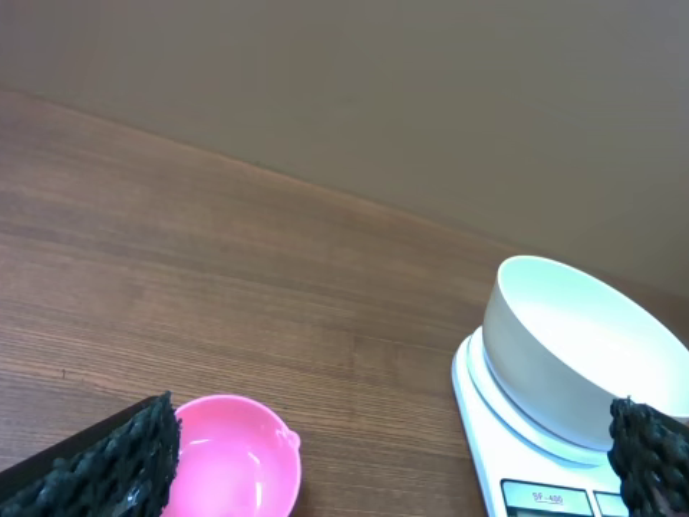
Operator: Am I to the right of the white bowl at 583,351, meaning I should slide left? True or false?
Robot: False.
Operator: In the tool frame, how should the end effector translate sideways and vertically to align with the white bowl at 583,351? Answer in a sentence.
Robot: The gripper should go 15.6 cm right and 17.9 cm down.
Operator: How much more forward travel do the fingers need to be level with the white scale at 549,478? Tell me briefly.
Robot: Approximately 14.0 cm.
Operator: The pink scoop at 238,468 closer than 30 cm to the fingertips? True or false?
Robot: True.
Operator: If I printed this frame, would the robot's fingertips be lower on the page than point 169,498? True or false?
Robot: False.
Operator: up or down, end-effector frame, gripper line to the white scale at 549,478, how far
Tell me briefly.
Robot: 19.2 cm down in the tool frame.
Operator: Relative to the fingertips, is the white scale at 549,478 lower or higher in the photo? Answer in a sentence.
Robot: The white scale at 549,478 is lower in the photo.
